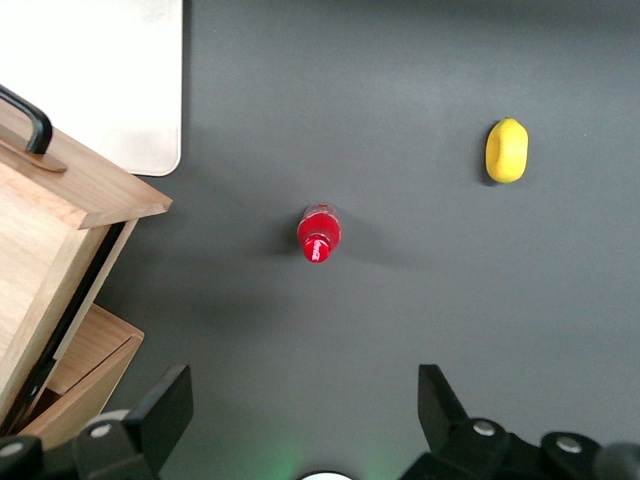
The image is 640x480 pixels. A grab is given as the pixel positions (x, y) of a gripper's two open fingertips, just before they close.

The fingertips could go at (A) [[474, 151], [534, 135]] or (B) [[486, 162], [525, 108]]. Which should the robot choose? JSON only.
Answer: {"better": "A", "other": "slips"}

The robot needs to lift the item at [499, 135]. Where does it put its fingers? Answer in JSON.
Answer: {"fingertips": [[475, 156], [531, 146]]}

